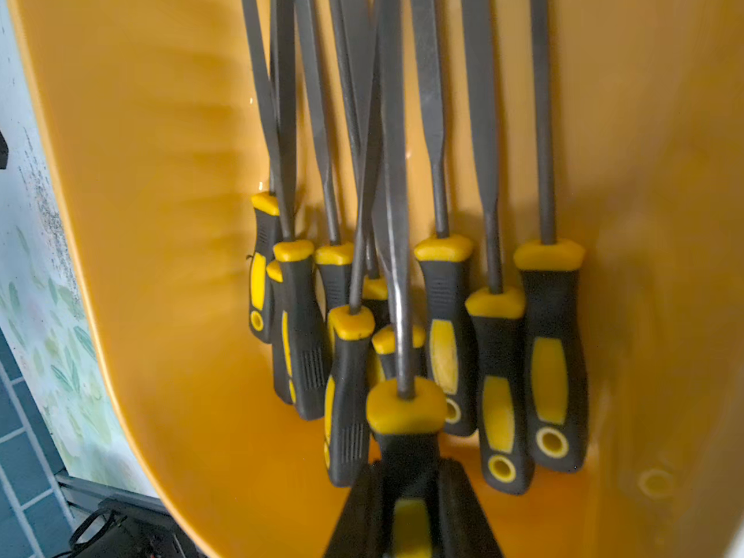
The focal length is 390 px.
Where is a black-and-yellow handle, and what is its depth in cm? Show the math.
Position in the image: (555, 374)
Opposite edges: (549, 245), (554, 470)
Span in the image = sqrt((554 - 549)^2 + (470 - 245)^2) = 225 px
Real span ≈ 5.5 cm
Distance from the camera = focal length * real span / span in the image = 390 * 5.5 / 225 = 9.5 cm
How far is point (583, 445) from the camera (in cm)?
10.1
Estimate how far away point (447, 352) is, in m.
0.115
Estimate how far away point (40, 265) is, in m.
0.345
